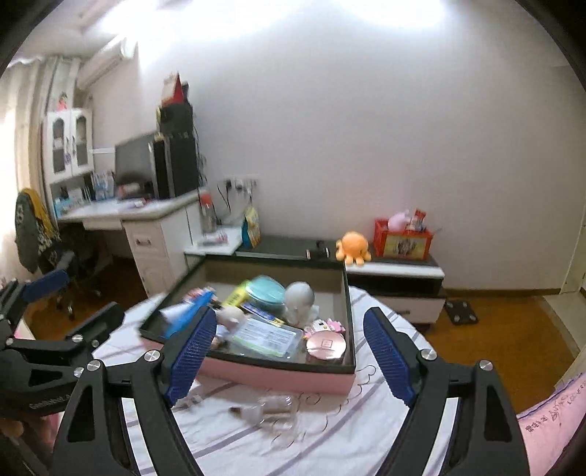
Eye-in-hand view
What is the distance between the camera and the spot at pixel <437, 337>?
1) 4.13 meters 2) 2.11 meters 3) 1.07 meters
3) 1.07 meters
Next, the distance between the spot at pixel <445, 216> and the spot at pixel <113, 259>.
1) 1.84 meters 2) 5.34 meters 3) 9.10 meters 4) 3.14 meters
4) 3.14 meters
Taking depth into account, what's the distance between the spot at pixel <216, 223> and the spot at pixel <280, 182>?
1) 0.53 meters 2) 0.22 meters 3) 0.81 meters 4) 0.34 meters
1) 0.53 meters
please estimate depth for the spot at pixel <113, 259>
1) 2.01 meters 2) 3.62 meters
1) 2.01 meters
How far back from the lens is the spot at pixel <280, 182>?
1) 3.05 meters 2) 1.33 meters 3) 4.61 meters 4) 2.02 meters
2) 1.33 meters
Distance from the spot at pixel <437, 337> to the spot at pixel <288, 59>?
1) 3.72 meters 2) 7.29 meters 3) 14.26 meters 4) 1.90 meters
4) 1.90 meters
Is the spot at pixel <368, 107> nearer the camera than the spot at pixel <445, 216> is?
1) Yes 2) No
1) Yes
Where along the depth axis is the spot at pixel <216, 223>, counting from the camera?
1) 0.81 meters 2) 0.44 meters 3) 1.50 meters
3) 1.50 meters
